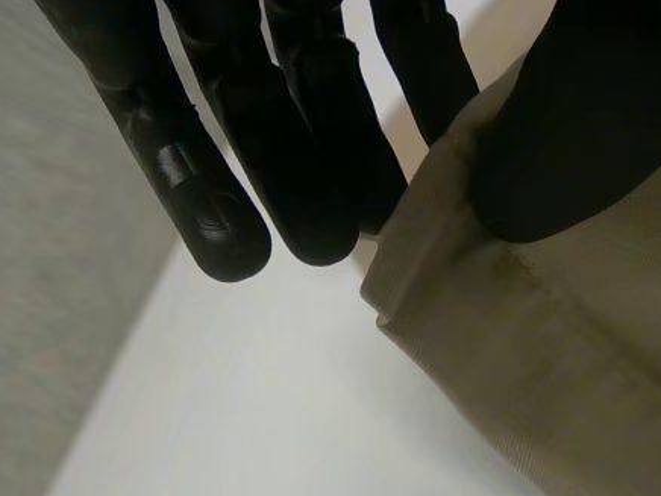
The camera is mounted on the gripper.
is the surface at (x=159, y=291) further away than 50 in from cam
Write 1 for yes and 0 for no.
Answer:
0
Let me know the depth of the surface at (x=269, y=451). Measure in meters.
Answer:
0.39 m
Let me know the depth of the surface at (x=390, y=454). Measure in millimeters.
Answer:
301 mm
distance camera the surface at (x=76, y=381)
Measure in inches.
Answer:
25 in
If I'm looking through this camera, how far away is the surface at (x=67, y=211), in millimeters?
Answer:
615 mm
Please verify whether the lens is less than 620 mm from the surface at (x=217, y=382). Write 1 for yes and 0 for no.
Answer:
1
